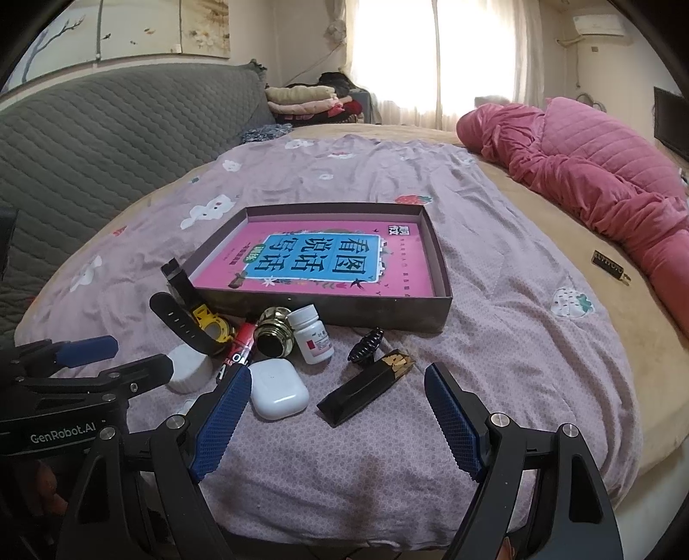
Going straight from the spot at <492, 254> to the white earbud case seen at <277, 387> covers 32.3 cm.
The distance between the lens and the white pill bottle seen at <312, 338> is 21.3 cm.
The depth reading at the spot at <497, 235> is 36.5 cm.
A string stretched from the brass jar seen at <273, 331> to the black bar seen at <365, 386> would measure 8.7 cm.
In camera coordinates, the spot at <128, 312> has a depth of 27.6 cm.
